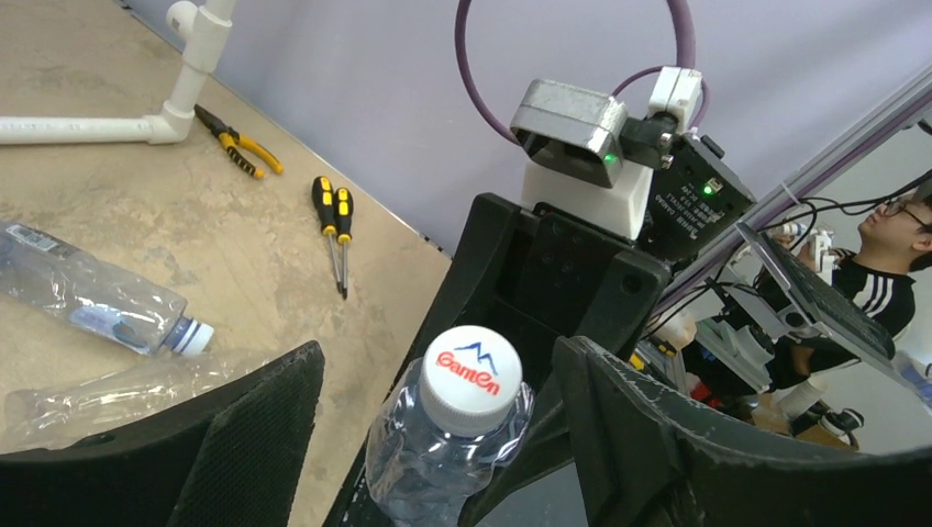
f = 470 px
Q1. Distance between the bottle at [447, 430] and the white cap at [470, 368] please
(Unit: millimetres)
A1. 22

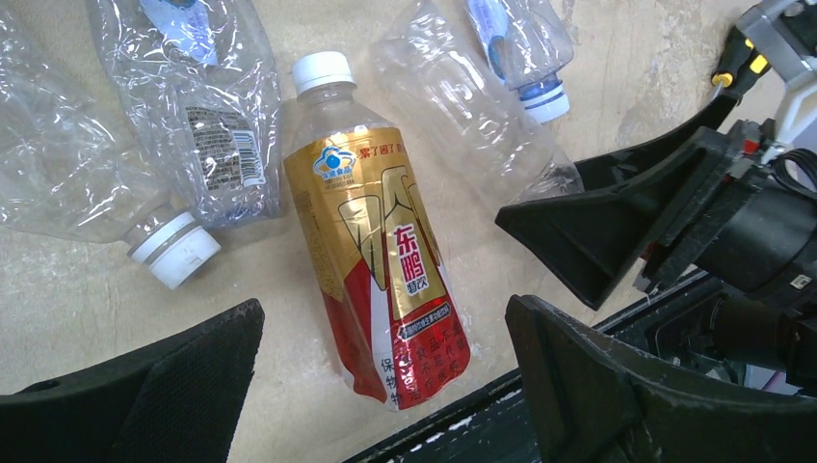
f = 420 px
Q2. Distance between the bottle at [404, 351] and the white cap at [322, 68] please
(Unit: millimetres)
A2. 146

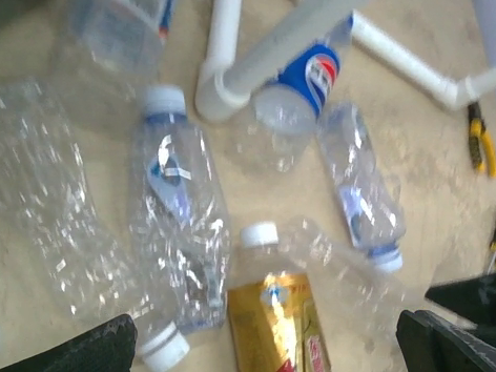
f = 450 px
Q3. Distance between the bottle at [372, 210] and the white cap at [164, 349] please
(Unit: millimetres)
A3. 252

